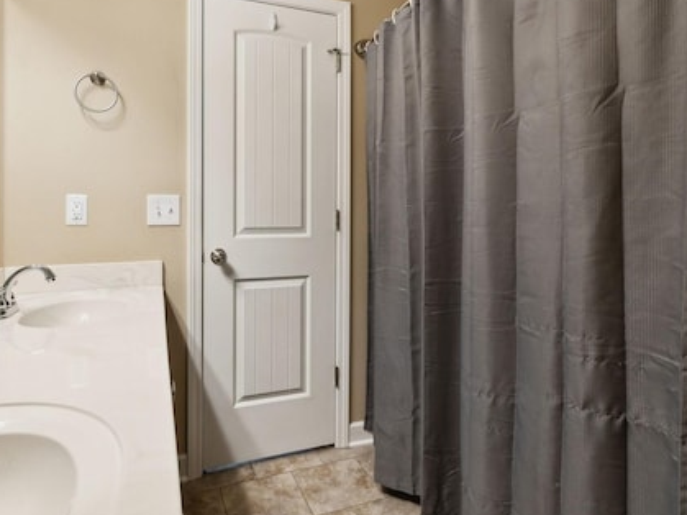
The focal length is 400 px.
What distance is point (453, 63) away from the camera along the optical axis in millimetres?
1272

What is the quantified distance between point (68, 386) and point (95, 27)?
1429 mm

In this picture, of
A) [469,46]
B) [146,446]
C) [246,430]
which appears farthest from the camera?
[246,430]

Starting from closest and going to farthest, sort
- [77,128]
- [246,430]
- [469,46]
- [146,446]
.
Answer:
1. [146,446]
2. [469,46]
3. [77,128]
4. [246,430]

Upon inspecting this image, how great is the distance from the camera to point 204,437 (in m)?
1.78

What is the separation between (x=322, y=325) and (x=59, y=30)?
161cm

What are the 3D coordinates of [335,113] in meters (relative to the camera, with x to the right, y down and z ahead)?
(-0.04, -0.68, 1.82)

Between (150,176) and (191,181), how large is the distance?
0.16 meters

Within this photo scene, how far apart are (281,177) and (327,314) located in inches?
26.5

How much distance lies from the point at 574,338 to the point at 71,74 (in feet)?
6.06

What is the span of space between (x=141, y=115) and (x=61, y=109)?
0.28 m

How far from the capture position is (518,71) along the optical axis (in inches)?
38.3

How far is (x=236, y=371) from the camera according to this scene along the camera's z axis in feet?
5.92

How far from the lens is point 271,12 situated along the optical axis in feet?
5.46

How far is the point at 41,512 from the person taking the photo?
55 centimetres

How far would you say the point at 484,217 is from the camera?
1.07 metres

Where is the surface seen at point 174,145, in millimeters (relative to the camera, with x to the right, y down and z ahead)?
(-706, -474, 1618)

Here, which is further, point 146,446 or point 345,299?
point 345,299

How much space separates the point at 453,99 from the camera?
4.18ft

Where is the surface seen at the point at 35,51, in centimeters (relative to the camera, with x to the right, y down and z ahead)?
(-115, -77, 140)

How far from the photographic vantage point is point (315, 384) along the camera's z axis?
194cm

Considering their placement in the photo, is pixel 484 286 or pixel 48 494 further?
pixel 484 286
